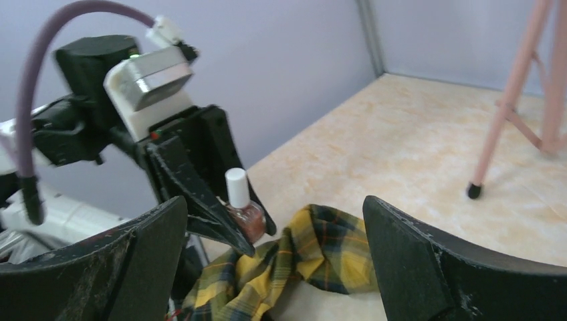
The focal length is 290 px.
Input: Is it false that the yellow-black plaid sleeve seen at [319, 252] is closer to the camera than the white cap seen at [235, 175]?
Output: Yes.
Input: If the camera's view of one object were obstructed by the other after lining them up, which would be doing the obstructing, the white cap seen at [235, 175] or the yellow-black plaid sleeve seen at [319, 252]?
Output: The white cap.
